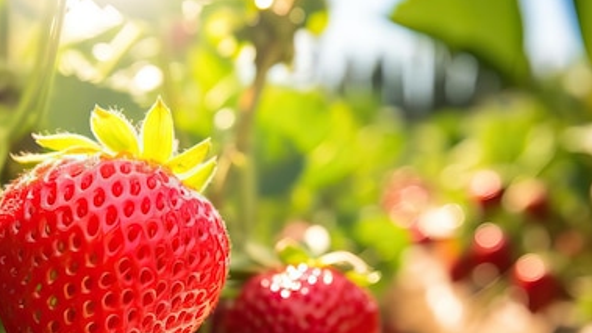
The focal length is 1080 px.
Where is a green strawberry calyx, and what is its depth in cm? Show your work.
Pixel: (131, 144)
Opposite edges: (35, 135), (214, 158)
Size in the image = sqrt((214 - 35)**2 + (158 - 135)**2) = 180 px
Actual size ~ 2.8 cm
Distance from the camera = focal length * actual size / size in the image = 1080 * 2.8 / 180 = 16.8 cm
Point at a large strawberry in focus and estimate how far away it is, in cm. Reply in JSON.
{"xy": [103, 260], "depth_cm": 15.6}
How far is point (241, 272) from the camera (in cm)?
20.9
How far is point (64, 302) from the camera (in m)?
0.155
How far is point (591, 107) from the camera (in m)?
0.462
